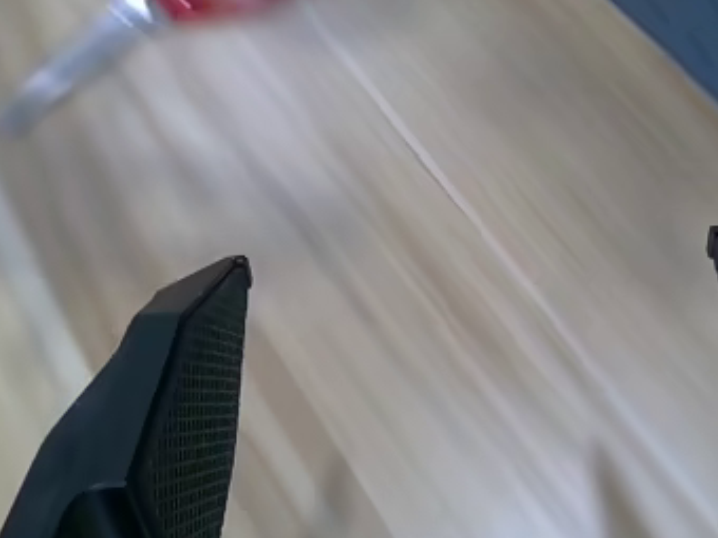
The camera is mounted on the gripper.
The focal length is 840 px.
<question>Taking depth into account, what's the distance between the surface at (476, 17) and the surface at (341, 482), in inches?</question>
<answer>about 7.0 inches</answer>
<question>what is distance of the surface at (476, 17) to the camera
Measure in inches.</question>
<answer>about 12.3 inches</answer>
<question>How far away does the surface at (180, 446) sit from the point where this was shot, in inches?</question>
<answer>about 3.8 inches</answer>
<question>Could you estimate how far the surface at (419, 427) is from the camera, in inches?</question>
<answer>about 10.4 inches</answer>
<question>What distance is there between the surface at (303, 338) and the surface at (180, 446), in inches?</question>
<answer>about 7.2 inches</answer>
